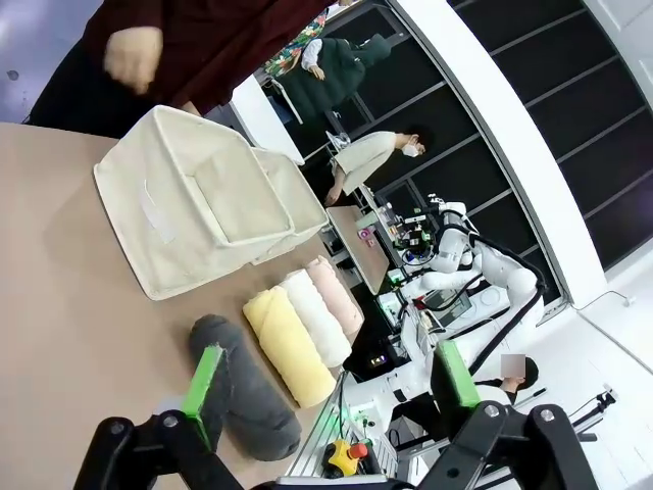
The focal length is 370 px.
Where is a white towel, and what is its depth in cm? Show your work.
Pixel: (324, 331)
Opposite edges: (291, 272), (342, 362)
Size in pixels = √((342 - 291)² + (362 - 272)²) = 103 px
Actual size ≈ 21.3 cm
Distance from the camera = focal length × actual size / size in pixels = 370 × 21.3 / 103 = 76.5 cm
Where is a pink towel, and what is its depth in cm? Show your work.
Pixel: (330, 286)
Opposite edges: (313, 260), (356, 331)
Size in pixels = √((356 - 313)² + (331 - 260)²) = 83 px
Actual size ≈ 21.8 cm
Distance from the camera = focal length × actual size / size in pixels = 370 × 21.8 / 83 = 97.2 cm
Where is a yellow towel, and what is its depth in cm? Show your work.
Pixel: (284, 339)
Opposite edges: (259, 294), (319, 401)
Size in pixels = √((319 - 259)² + (401 - 294)²) = 123 px
Actual size ≈ 21.0 cm
Distance from the camera = focal length × actual size / size in pixels = 370 × 21.0 / 123 = 63.2 cm
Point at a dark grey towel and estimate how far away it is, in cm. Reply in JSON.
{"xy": [259, 419], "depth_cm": 43.6}
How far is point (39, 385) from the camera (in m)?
0.25
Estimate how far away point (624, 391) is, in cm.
227.1
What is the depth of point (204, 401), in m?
0.10
